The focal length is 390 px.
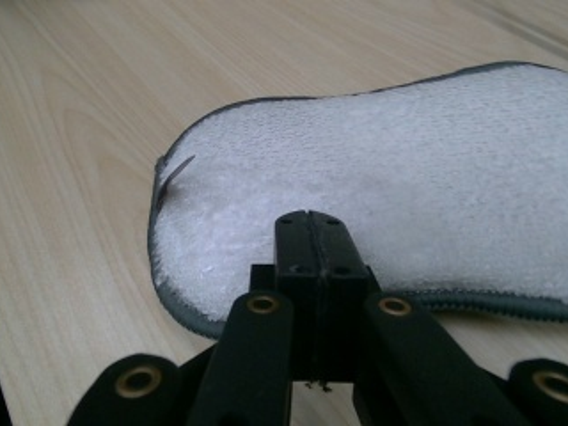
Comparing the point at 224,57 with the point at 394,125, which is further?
the point at 224,57

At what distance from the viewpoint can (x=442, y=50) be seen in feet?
0.57

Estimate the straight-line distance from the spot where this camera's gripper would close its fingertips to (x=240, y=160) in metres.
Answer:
0.04

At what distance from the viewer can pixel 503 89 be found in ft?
0.48

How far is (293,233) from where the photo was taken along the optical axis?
9.3 cm

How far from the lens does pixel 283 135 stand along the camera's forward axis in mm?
145

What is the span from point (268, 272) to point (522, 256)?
0.06 meters

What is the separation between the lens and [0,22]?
0.24 metres

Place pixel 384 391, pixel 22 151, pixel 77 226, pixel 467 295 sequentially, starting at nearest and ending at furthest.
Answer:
pixel 384 391 → pixel 467 295 → pixel 77 226 → pixel 22 151

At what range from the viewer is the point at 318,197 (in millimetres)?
120

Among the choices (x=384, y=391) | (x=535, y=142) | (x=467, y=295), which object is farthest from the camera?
(x=535, y=142)

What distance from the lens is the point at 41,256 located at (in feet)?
0.49

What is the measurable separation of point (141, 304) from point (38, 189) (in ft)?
0.26

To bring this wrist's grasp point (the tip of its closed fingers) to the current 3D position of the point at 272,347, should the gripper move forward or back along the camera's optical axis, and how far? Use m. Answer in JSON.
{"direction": "back", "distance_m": 0.054}

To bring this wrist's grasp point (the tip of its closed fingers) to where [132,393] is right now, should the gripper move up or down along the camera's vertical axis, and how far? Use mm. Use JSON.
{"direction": "down", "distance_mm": 17}

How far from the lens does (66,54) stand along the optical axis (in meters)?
0.21

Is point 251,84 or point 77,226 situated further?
point 251,84

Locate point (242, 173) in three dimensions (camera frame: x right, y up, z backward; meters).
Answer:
(-0.015, 0.014, -0.133)

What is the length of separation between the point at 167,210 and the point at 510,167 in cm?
10.9

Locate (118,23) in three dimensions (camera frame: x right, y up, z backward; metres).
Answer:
(-0.096, 0.110, -0.218)

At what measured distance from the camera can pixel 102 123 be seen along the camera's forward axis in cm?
18.0

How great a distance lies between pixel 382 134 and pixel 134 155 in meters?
0.10

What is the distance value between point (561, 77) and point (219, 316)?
14.9cm

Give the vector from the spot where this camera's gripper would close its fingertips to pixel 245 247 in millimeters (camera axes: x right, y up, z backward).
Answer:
(-15, -2, 0)

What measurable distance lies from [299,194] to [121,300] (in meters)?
0.07

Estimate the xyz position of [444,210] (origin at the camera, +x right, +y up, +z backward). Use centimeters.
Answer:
(4.3, 0.1, -10.6)

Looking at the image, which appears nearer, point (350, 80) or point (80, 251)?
point (80, 251)
